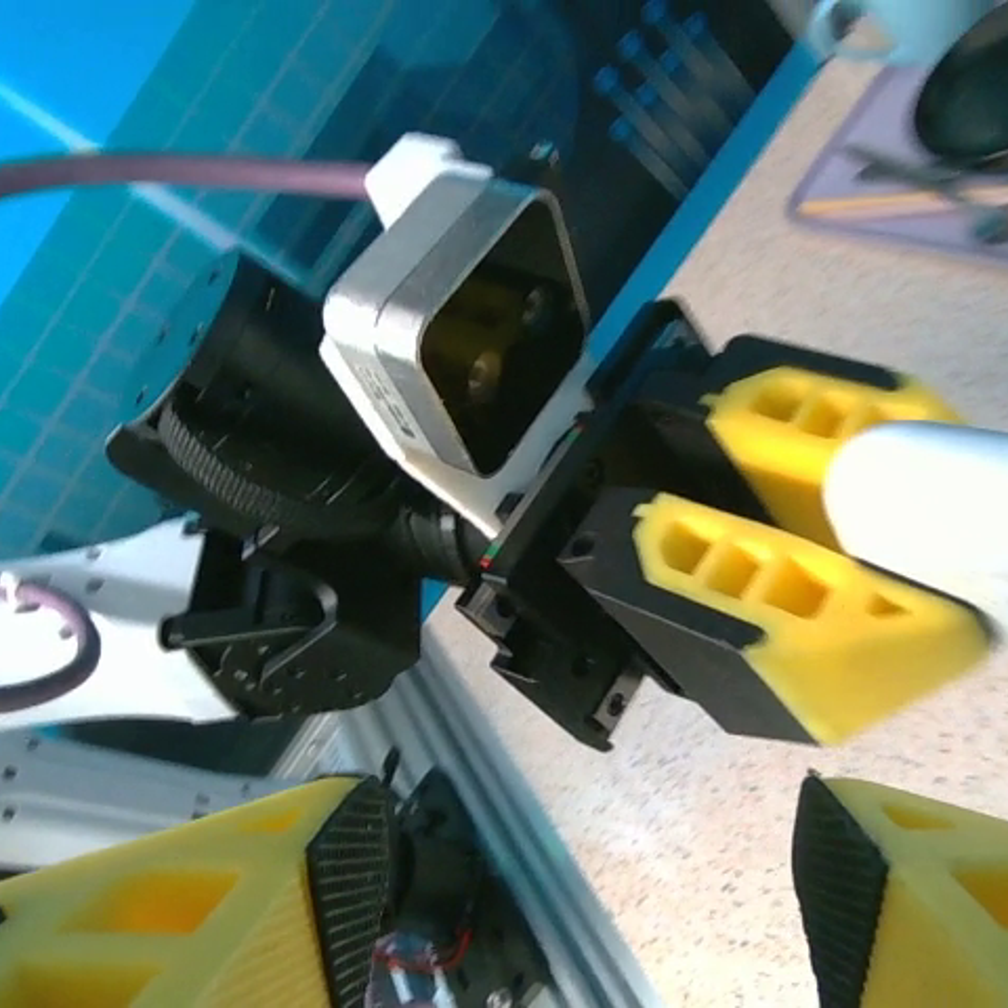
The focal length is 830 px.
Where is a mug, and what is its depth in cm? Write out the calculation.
Pixel: (925, 43)
Edge pixels: (807, 32), (964, 32)
Apparent span = 964 - 807 = 157 px
Real span ≈ 11.1 cm
Depth = focal length * real span / apparent span = 830 * 11.1 / 157 = 58.7 cm
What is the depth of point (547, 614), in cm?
18.5
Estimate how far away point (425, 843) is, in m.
0.542
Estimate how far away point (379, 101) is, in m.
0.650
